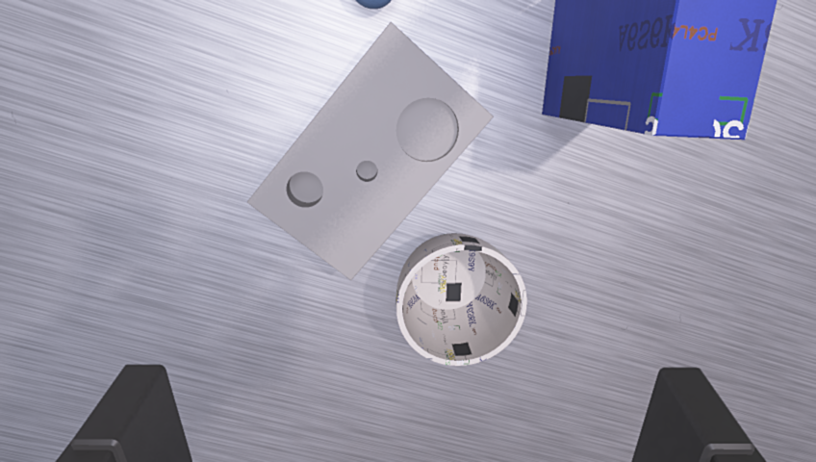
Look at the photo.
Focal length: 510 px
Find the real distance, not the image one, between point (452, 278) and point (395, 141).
11.0 centimeters
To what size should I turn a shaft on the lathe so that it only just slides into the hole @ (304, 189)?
2.0 centimeters
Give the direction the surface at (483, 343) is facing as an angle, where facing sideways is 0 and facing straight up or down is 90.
3°
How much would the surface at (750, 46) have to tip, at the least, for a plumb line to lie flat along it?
90°
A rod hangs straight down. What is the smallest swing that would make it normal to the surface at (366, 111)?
0°
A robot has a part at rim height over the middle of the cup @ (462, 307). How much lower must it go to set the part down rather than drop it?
5.1 centimeters
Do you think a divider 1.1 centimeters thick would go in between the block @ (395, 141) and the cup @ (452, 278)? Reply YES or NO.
YES
